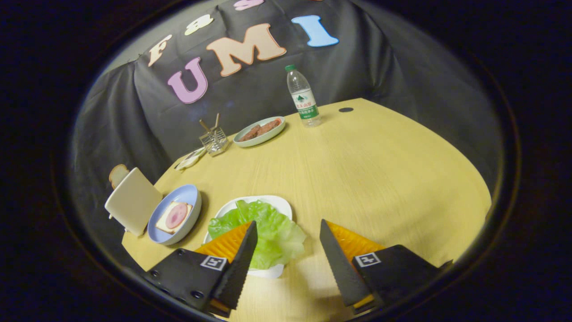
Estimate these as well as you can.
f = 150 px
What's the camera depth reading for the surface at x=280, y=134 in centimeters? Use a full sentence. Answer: The surface at x=280, y=134 has a depth from the camera of 48.7cm.
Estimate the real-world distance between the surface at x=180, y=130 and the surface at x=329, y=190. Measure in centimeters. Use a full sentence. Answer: The surface at x=329, y=190 lies at a distance from the surface at x=180, y=130 of about 104.4cm.
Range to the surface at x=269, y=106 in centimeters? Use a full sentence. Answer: The range from the camera to the surface at x=269, y=106 is 74.7cm.
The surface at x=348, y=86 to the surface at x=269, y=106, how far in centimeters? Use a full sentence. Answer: The direct distance between the surface at x=348, y=86 and the surface at x=269, y=106 works out to 43.5cm.
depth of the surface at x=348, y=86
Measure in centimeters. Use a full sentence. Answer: The range from the camera to the surface at x=348, y=86 is 60.1cm.
